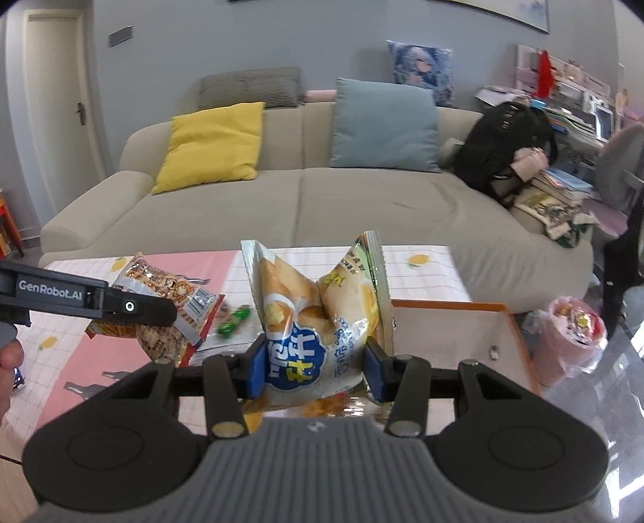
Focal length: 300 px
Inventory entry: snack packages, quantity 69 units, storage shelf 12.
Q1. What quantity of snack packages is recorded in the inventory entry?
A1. 69 units

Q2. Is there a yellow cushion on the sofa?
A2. Yes, there is a yellow cushion on the sofa.

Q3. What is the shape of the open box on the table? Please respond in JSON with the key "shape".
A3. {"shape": "rectangular"}

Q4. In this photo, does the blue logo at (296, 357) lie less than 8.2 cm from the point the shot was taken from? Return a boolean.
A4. false

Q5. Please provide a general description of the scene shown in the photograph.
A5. A black gripper holds a shiny snack package above a table covered with a pink and white patterned cloth, on which other packages and an open box rest. Behind the table stands a beige sofa with several cushions and a black backpack. A pink waste bin is on the floor to the right, and a door is visible at the left.

